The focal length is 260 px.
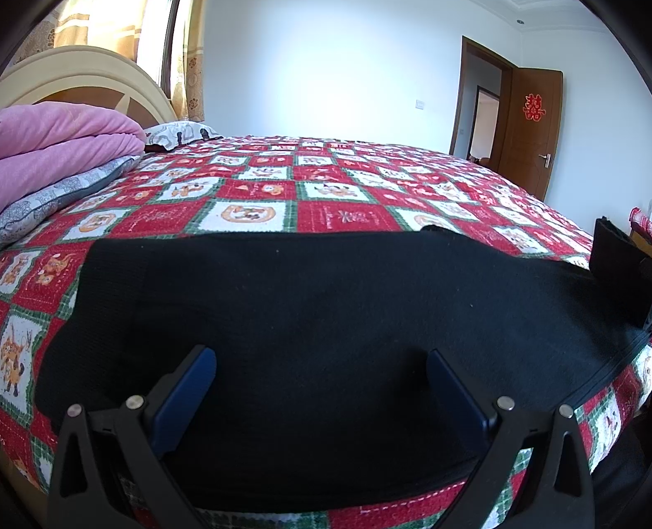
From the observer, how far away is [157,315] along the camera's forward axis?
10.0 centimetres

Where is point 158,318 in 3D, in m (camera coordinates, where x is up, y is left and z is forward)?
(-0.025, 0.080, 0.100)

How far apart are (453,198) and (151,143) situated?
963 mm

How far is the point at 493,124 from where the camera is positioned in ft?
11.01

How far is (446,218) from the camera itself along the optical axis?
1.016 ft

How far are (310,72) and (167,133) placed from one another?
166.0cm

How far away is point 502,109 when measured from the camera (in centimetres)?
211.2

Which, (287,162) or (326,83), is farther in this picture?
(326,83)

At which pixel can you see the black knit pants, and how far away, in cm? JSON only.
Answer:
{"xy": [327, 317], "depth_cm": 11.9}

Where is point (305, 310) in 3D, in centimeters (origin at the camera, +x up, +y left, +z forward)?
(-2.2, 1.0, 12.0)

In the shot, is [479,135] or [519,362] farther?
[479,135]

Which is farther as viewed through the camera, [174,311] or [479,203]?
[479,203]

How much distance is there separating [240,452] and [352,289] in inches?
3.75

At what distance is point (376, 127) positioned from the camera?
213.2 centimetres

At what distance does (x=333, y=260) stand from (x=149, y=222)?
0.19 metres

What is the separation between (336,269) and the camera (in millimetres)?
142

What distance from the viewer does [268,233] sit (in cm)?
15.9

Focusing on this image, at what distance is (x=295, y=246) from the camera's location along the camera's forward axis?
0.15m
